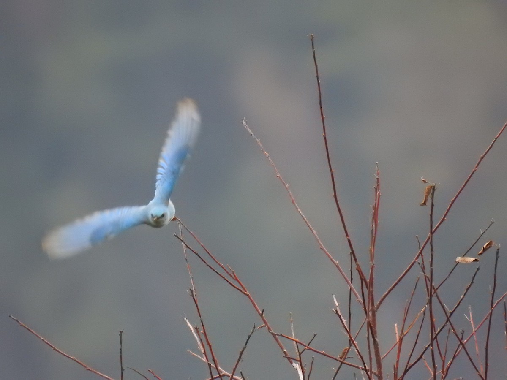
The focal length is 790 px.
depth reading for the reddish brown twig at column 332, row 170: 94.3 centimeters
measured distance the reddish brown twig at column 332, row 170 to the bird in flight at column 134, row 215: 26.0 centimeters
